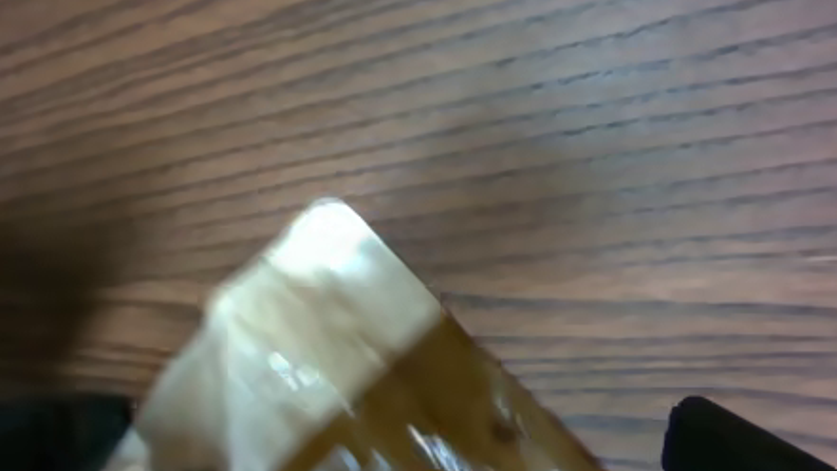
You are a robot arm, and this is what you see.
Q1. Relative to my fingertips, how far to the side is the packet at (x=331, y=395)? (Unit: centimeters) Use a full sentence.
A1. Relative to the jaws, the side-to-side position of the packet at (x=331, y=395) is 1.3 cm left.

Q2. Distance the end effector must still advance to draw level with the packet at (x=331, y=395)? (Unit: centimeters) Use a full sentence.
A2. The approach depth from the fingertips to the packet at (x=331, y=395) is about 6.4 cm.

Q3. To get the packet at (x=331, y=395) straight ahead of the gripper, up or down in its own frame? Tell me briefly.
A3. Shift down.

